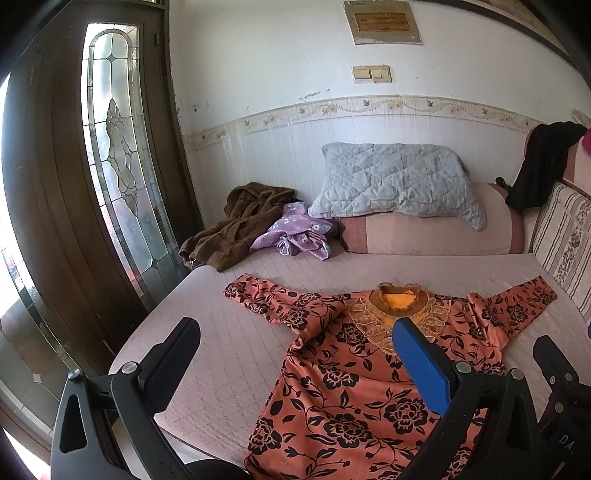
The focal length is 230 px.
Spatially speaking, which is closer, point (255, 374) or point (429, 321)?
point (255, 374)

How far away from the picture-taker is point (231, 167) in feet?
3.782

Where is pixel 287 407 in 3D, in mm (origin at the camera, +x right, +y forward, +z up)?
(-12, 318, -259)

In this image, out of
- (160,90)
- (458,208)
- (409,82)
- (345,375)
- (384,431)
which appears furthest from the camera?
(160,90)

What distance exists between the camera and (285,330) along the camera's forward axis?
509mm

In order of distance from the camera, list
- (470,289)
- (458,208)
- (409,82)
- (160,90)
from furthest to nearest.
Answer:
(160,90)
(409,82)
(458,208)
(470,289)

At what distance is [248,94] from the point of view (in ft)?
3.045

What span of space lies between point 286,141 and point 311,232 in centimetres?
53.5

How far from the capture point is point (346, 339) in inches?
17.96

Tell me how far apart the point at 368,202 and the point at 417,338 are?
2.208ft

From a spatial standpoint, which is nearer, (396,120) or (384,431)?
(384,431)

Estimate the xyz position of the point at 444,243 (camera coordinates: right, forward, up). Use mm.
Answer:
(537, 686, 35)

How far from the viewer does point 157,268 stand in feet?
3.264

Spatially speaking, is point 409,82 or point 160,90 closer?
point 409,82

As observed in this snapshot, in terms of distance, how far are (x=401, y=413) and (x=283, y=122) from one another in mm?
1152

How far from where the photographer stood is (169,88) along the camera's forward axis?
882mm

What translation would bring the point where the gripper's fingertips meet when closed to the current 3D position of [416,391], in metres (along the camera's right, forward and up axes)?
(0.205, 0.159, -0.197)

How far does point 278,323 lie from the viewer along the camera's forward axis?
480 millimetres

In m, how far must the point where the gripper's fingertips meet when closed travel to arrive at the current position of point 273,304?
0.468

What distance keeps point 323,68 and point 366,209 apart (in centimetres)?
71.2

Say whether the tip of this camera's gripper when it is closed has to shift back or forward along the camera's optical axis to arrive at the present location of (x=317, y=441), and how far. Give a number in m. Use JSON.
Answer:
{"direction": "forward", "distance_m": 0.130}

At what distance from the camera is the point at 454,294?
0.506 meters

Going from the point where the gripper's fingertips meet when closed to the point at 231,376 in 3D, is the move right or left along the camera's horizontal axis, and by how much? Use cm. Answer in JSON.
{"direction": "left", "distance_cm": 12.9}

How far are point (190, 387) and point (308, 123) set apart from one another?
1.082 metres

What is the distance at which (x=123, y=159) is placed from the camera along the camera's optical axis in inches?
29.39

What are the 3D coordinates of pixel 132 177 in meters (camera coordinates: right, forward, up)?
(-0.754, 0.815, 0.354)

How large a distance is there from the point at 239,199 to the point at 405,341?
1.129m
